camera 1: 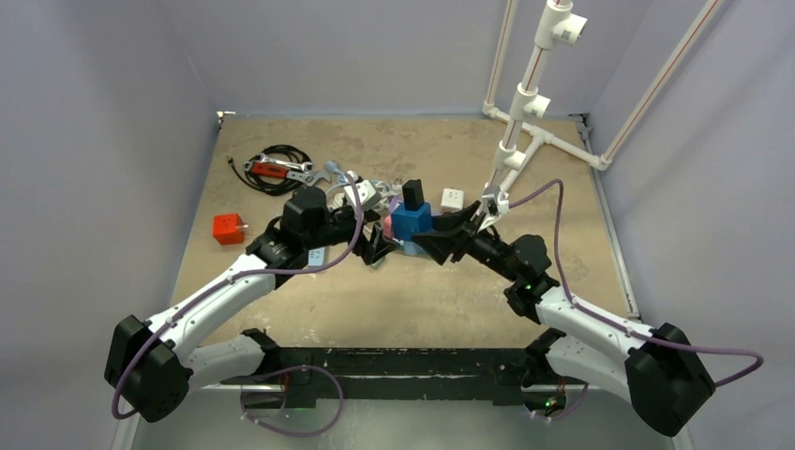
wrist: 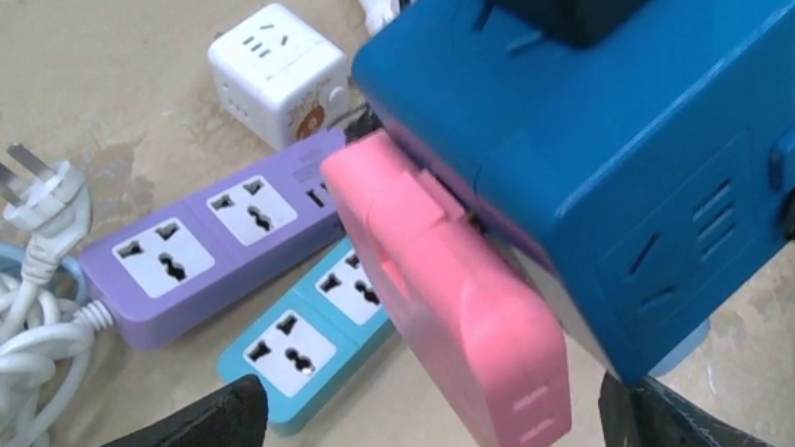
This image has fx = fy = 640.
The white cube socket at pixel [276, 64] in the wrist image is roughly 7.4 cm across.
